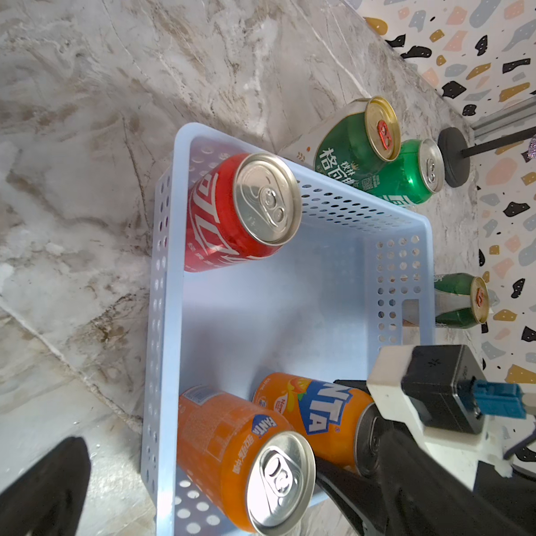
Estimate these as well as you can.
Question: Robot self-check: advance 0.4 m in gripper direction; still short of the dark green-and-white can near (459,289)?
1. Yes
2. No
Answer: 2. No

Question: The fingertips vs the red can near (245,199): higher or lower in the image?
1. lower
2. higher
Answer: 1. lower

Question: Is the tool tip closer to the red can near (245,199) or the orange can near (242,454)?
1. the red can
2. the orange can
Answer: 2. the orange can

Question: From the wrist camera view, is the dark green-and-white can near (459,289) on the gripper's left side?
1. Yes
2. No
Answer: 2. No

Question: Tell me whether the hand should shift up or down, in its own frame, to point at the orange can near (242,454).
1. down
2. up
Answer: 1. down

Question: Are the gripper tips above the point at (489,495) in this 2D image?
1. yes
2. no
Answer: 1. yes

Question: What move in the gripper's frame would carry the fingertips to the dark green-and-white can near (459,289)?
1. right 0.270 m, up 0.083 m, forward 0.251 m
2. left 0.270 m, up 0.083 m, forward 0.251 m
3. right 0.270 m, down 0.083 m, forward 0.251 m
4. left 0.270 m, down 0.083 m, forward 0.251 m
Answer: 3. right 0.270 m, down 0.083 m, forward 0.251 m

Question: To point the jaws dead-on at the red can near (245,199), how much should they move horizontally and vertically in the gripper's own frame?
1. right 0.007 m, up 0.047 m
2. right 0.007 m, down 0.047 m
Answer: 1. right 0.007 m, up 0.047 m

